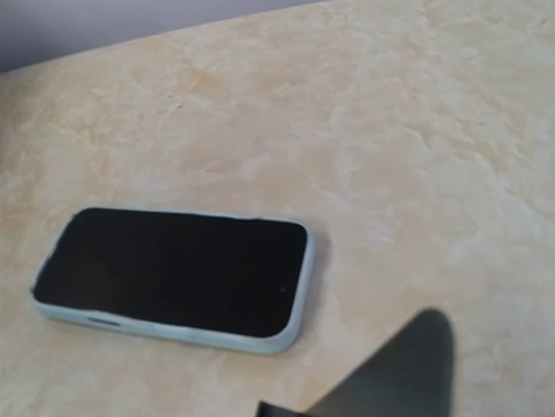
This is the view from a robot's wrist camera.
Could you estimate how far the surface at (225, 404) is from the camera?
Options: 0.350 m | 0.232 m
0.232 m
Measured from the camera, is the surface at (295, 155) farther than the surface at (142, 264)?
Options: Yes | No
Yes
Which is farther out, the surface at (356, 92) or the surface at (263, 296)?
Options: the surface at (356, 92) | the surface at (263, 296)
the surface at (356, 92)
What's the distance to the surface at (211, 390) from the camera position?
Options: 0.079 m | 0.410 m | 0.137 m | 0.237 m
0.237 m
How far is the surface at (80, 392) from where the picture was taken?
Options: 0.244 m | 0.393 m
0.244 m
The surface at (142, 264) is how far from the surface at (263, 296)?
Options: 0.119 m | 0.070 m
0.070 m
